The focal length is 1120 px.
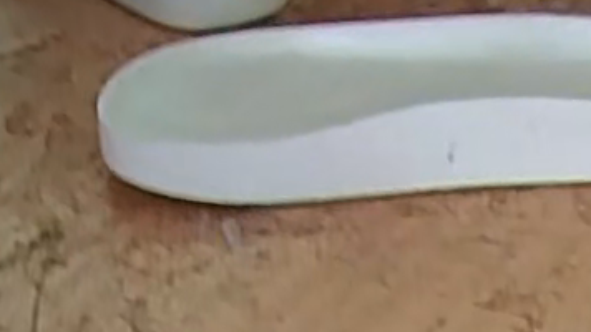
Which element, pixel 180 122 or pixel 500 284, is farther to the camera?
pixel 180 122

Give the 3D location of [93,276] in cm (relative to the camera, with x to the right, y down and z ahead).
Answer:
(-6.8, 3.7, 39.1)

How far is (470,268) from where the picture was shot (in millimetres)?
382

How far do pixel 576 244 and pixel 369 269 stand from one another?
0.07 metres

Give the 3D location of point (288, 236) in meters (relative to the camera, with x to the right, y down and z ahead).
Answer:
(-0.002, 0.025, 0.402)

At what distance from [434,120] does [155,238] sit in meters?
0.11

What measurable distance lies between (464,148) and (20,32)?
0.781 feet

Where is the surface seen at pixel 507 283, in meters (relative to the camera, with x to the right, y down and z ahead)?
(0.071, 0.039, 0.374)

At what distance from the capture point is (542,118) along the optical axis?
0.40m

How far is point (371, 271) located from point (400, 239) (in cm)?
2.0

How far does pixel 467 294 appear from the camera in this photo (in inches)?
14.63

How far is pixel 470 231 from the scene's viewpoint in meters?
0.40

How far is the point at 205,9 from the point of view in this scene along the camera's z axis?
54.7cm

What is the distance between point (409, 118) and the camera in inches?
15.77

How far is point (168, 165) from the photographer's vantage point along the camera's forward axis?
0.41 m

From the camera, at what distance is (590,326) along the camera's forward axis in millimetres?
355

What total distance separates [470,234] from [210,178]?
96 mm

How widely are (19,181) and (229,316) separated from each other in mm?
116

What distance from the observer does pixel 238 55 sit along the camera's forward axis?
0.47 m
